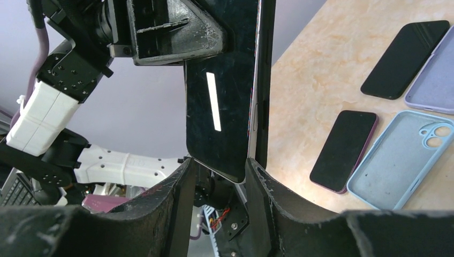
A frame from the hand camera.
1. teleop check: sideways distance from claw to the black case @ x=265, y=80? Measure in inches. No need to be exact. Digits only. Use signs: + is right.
1
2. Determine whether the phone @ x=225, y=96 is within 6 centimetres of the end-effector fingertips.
yes
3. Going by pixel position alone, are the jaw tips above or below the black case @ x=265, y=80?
below
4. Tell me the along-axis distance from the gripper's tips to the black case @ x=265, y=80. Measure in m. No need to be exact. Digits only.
0.03
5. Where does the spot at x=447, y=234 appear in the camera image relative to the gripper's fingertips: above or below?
below
